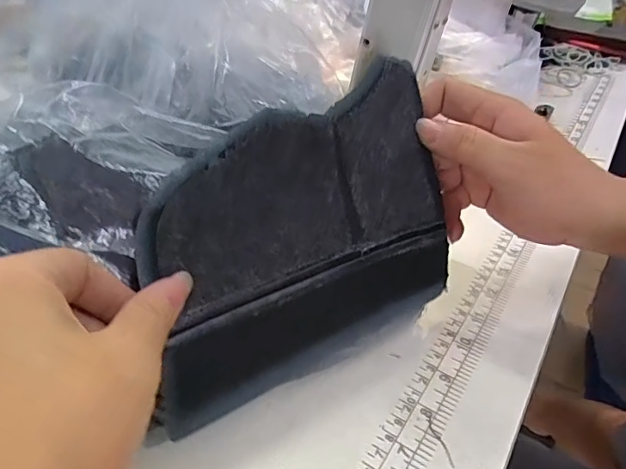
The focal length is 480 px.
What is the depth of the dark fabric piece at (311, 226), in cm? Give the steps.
Edge pixels: (406, 61), (171, 439)
True size ≈ 21.2 cm
Size in the image = √((406 - 171)² + (439 - 61)²) = 445 px
Depth = focal length × true size / size in the image = 480 × 21.2 / 445 = 22.9 cm
